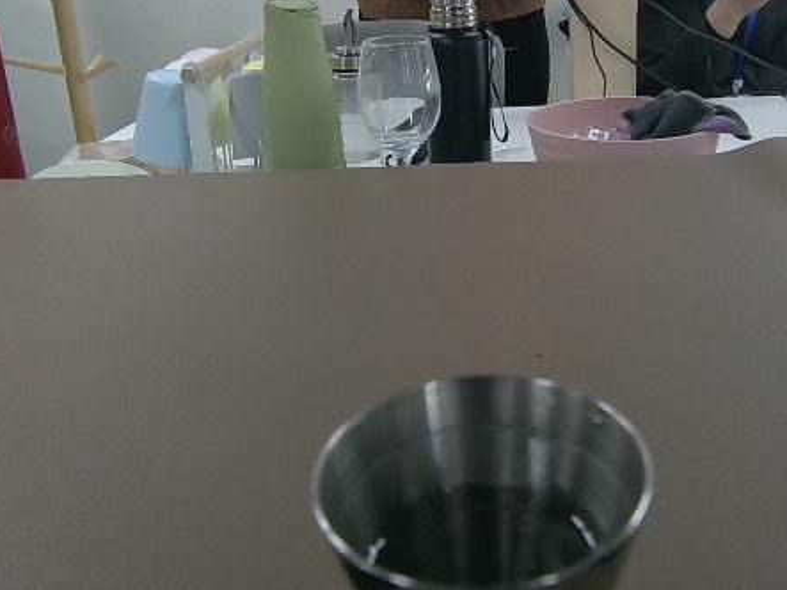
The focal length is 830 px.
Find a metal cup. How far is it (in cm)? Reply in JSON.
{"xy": [476, 484], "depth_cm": 13.5}
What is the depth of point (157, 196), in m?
0.63
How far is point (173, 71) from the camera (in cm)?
81.5
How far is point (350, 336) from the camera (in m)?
0.40
